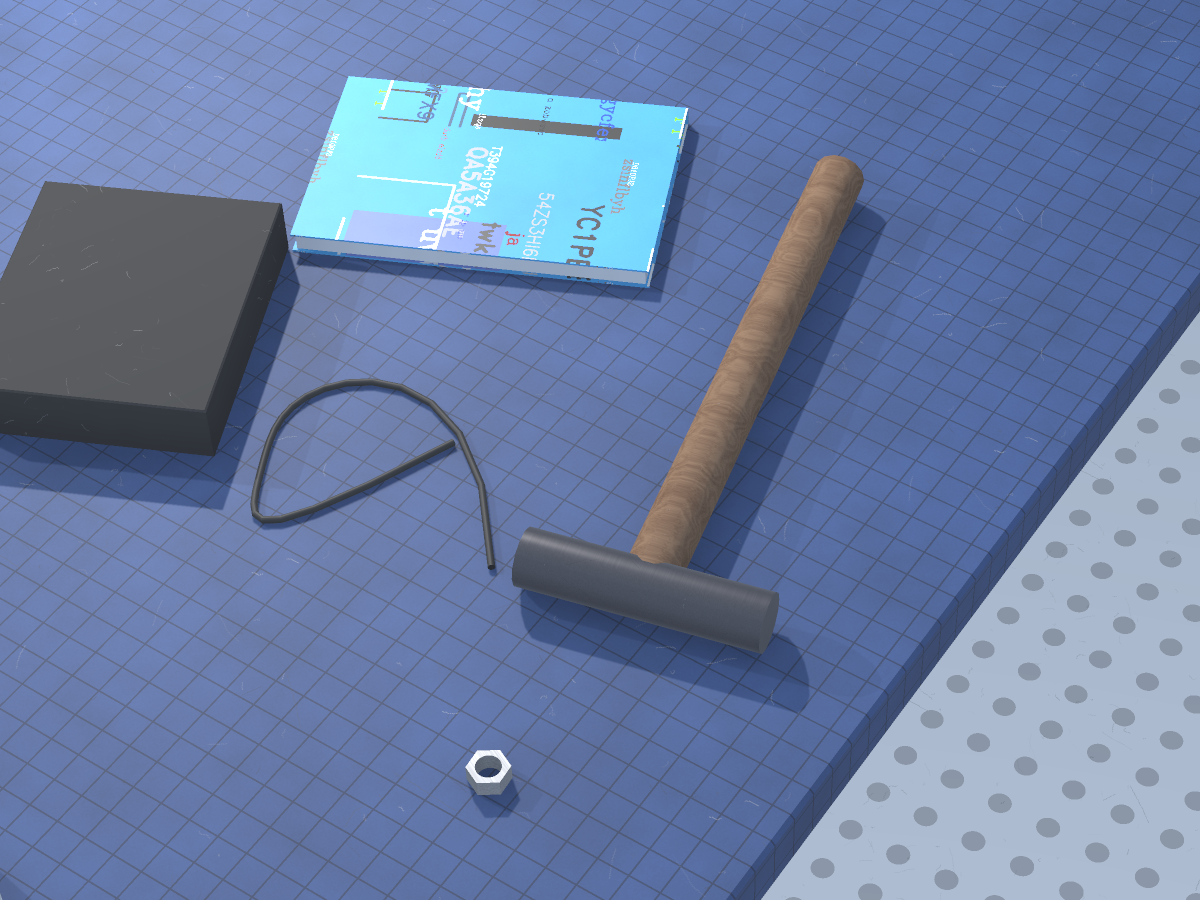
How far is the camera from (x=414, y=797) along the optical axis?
111.4 centimetres

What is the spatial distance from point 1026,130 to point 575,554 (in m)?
0.37

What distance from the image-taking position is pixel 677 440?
124.1 cm

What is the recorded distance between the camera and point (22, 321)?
1.26 m

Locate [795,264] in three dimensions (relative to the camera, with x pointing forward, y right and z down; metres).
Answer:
(1.279, 0.090, -0.086)

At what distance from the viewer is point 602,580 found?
3.798 ft

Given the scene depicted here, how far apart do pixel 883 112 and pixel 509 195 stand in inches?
7.77

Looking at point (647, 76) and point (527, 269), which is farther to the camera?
point (647, 76)

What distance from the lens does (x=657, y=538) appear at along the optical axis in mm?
1169

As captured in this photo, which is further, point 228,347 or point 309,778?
point 228,347

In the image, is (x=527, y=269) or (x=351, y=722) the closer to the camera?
(x=351, y=722)

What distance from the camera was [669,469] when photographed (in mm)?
1230

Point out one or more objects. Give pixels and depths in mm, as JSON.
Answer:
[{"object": "box", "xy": [134, 315], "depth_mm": 1263}, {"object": "book", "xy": [494, 181], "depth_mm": 1345}]

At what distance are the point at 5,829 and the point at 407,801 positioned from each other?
0.529 feet

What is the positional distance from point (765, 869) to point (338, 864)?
6.64 inches

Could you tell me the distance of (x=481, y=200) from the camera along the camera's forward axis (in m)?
1.34

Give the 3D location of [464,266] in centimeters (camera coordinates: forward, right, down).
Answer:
(132.0, -6.5, -8.7)

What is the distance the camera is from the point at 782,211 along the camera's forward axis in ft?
4.40
